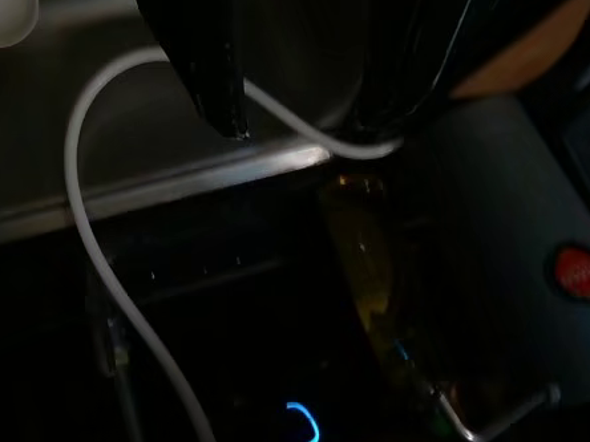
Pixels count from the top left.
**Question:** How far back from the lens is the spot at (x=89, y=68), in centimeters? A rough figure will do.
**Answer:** About 47 centimeters.

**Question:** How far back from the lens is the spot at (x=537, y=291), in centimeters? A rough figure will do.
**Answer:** About 41 centimeters.

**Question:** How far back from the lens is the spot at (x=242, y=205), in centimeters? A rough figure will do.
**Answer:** About 54 centimeters.

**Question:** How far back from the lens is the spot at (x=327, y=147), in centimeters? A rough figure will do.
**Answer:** About 47 centimeters.

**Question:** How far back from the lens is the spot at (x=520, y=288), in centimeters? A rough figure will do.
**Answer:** About 42 centimeters.

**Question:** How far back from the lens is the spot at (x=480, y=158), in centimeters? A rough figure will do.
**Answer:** About 44 centimeters.

